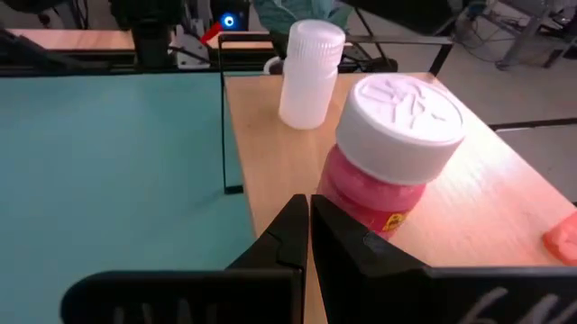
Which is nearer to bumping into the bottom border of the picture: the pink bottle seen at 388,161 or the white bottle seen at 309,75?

the pink bottle

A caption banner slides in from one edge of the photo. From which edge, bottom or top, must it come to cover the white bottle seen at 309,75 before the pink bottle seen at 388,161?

top

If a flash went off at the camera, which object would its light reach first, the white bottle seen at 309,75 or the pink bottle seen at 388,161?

the pink bottle

